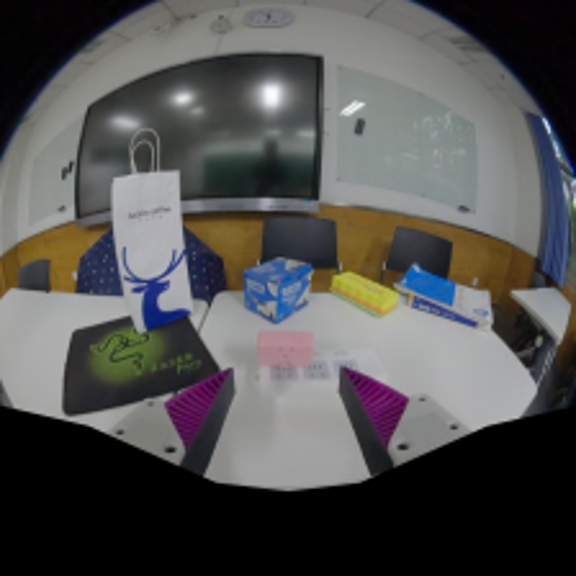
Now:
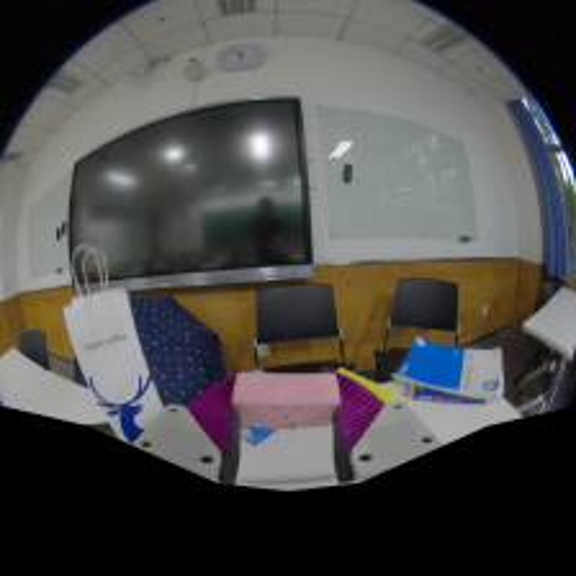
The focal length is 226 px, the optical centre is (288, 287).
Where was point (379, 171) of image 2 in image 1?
[389, 129]
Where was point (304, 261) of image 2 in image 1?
[311, 195]
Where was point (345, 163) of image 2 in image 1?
[359, 117]
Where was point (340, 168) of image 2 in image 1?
[353, 121]
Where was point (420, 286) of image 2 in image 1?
[416, 237]
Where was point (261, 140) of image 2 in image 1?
[279, 89]
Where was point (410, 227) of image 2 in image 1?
[412, 184]
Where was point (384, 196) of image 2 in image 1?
[391, 152]
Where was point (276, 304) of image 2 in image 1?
[282, 232]
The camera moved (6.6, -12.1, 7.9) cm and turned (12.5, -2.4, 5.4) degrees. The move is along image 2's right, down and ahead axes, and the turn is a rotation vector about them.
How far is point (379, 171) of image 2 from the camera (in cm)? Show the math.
Match in image 1: (389, 129)
Lens distortion: too large to triangulate
Estimated depth ≈ 130.6 cm
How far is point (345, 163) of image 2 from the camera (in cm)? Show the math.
Match in image 1: (359, 117)
Lens distortion: too large to triangulate
Estimated depth ≈ 128.2 cm
